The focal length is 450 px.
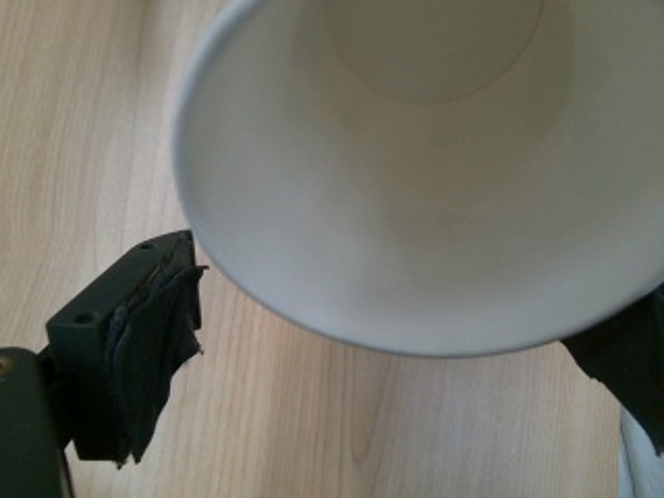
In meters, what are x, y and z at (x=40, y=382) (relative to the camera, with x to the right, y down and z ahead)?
(-0.040, 0.018, 0.061)

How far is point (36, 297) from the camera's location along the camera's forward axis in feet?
0.615

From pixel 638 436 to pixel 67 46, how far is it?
0.335 metres

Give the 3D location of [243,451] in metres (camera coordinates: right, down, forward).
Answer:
(-0.037, 0.086, 0.190)

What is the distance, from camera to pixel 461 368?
0.678 ft

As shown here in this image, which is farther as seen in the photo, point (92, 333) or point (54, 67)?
point (54, 67)

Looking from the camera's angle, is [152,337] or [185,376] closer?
[152,337]

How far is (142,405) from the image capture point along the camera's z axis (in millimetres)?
72

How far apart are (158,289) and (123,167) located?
14.6 centimetres

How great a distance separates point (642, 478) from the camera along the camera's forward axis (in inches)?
8.93

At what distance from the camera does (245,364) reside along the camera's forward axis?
195 mm

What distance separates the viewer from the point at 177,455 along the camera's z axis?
186mm

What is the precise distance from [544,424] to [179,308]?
19.2 cm

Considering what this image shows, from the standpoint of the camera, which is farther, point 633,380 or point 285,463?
point 285,463

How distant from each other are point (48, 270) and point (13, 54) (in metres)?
0.100

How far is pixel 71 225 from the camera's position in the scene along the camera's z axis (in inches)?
7.61

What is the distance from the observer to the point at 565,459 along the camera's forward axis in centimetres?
20.7

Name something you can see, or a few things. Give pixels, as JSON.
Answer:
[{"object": "paper cup", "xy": [453, 187]}]
